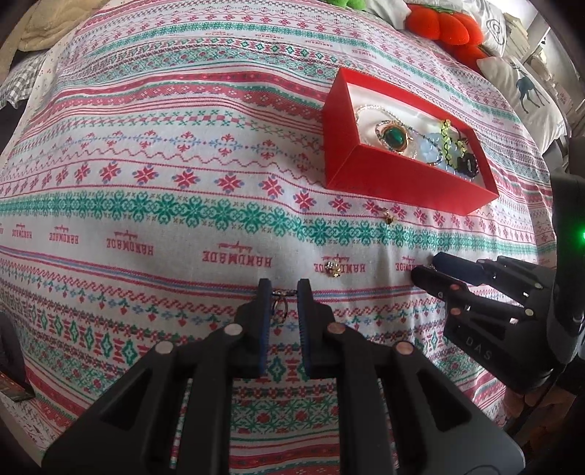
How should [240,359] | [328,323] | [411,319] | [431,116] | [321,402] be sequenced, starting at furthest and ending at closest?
[431,116] → [411,319] → [321,402] → [328,323] → [240,359]

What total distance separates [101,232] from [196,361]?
0.368ft

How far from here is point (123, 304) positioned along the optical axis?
0.352ft

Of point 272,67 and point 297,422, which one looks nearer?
point 297,422

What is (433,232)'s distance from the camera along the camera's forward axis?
176 mm

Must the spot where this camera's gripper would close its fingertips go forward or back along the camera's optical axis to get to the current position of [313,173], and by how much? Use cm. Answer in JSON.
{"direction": "forward", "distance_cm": 4.2}

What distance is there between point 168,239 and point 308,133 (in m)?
0.145

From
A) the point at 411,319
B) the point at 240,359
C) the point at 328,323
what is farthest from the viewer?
the point at 411,319

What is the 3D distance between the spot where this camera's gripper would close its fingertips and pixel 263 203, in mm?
54

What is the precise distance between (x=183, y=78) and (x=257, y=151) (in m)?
0.123

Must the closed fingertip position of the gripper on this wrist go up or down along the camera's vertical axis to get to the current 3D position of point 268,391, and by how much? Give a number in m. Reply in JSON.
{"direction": "down", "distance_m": 0.060}

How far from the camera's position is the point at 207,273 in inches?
4.88

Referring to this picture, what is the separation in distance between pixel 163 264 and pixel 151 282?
0.048ft

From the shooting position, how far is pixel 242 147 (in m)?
0.152

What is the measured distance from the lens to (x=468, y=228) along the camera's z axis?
188mm

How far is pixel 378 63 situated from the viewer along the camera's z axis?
246mm

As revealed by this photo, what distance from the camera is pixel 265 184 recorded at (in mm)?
146

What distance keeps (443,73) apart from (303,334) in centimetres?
52.1

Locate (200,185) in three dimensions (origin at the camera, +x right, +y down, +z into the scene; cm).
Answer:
(-5.2, -2.8, 13.4)

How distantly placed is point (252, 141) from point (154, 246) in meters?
0.099

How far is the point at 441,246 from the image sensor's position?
6.82 inches

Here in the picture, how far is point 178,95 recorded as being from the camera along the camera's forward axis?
0.155 metres

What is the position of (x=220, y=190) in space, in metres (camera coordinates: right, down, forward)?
(-0.039, -0.025, 0.136)

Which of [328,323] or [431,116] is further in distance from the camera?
[431,116]

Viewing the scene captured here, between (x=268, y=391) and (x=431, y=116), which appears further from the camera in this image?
(x=431, y=116)

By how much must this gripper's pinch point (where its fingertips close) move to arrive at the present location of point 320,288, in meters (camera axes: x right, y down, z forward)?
(0.025, 0.003, 0.010)

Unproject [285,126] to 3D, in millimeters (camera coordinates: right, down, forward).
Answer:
(2, -90, 180)
